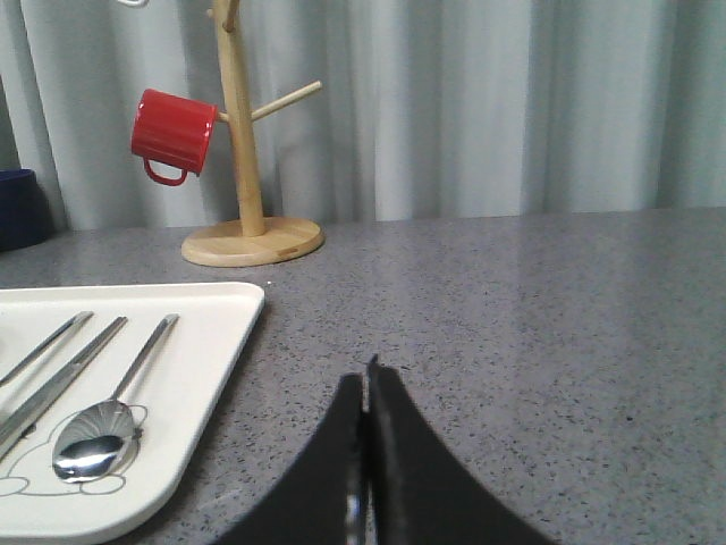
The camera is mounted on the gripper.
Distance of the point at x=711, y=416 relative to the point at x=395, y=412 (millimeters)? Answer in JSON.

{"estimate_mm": 270}

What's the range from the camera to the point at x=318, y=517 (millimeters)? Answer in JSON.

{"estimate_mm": 66}

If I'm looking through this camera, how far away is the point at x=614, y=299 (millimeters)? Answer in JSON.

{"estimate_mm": 433}

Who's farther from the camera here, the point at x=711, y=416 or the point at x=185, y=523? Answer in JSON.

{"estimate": "point at x=711, y=416"}

